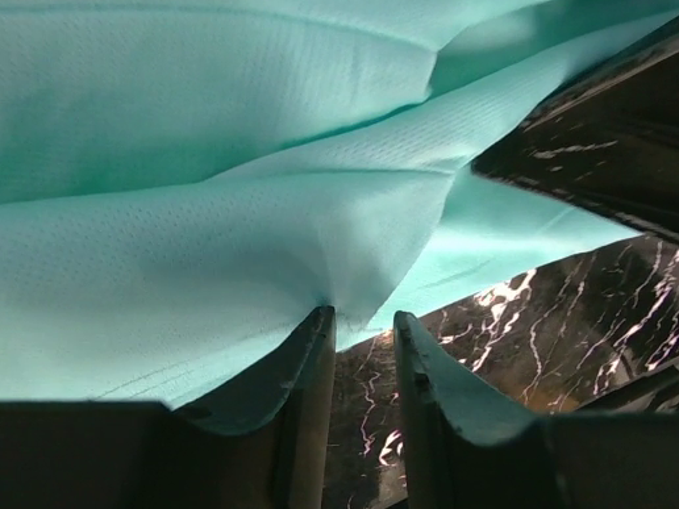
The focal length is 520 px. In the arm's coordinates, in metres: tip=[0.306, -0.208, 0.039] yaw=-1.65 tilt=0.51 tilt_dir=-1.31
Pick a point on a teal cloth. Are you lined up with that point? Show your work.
Teal cloth: at (217, 133)
Spot straight below the gripper: (347, 295)
Error right in the image ≈ -0.027 m
Error up in the image ≈ 0.055 m
Image right, in the arm's axes = (cos(yaw), sin(yaw)) = (cos(-1.65), sin(-1.65)) = (-0.079, -0.997)
Image up, in the arm's axes = (-sin(yaw), cos(yaw)) = (0.997, -0.079)
Move = error right × image right + error up × image up = -0.027 × (-0.079, -0.997) + 0.055 × (0.997, -0.079) = (0.057, 0.023) m
Goal = tip + move = (0.306, -0.208) + (0.057, 0.023) = (0.363, -0.185) m
Distance to move = √(0.057² + 0.023²) = 0.061 m
Lined up (within 0.02 m)? 0.061 ≥ 0.02, so no
